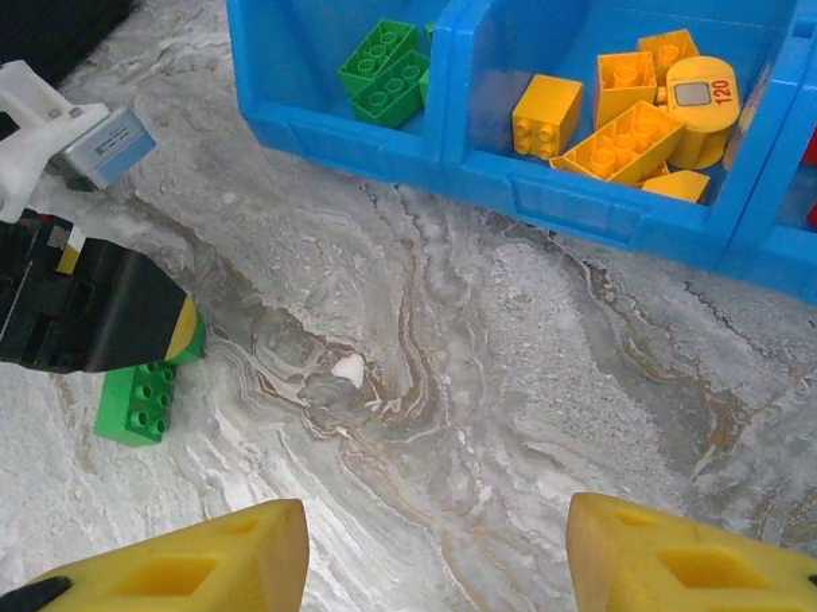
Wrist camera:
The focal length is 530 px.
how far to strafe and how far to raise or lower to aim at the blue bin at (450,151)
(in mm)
Jog 9 millimeters to the right and 35 millimeters up.
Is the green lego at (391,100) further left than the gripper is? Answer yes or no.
Yes.
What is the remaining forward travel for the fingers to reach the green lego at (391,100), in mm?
The green lego at (391,100) is 340 millimeters ahead.
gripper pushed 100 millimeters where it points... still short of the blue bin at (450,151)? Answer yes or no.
Yes.
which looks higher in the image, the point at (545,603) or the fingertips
The fingertips are higher in the image.
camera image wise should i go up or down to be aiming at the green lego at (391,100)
Needs to go up.
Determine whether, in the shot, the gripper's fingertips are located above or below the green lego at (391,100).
In the shot, the gripper's fingertips are below the green lego at (391,100).
